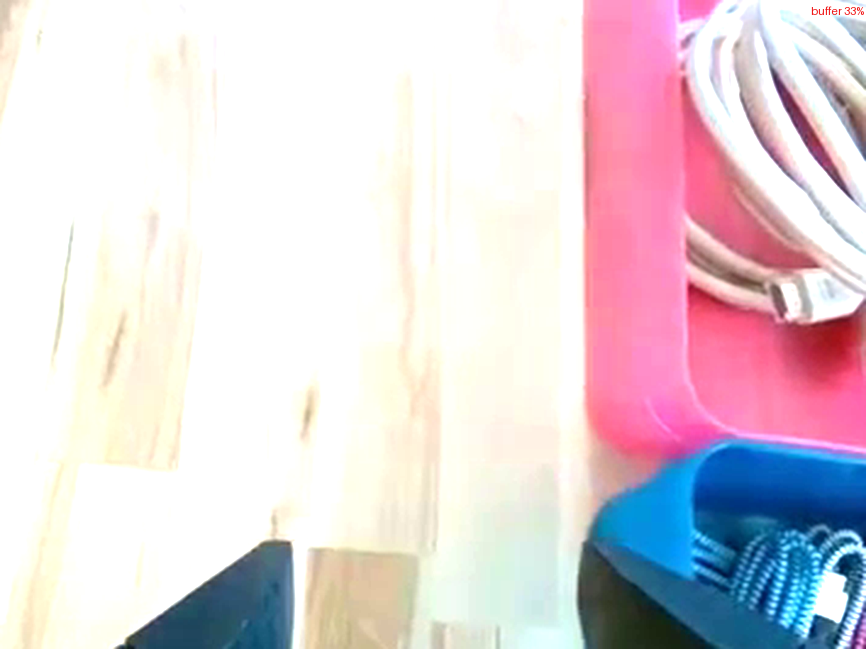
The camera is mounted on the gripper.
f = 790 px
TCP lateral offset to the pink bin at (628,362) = Right: 7 centimetres.
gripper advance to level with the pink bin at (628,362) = 16 centimetres.
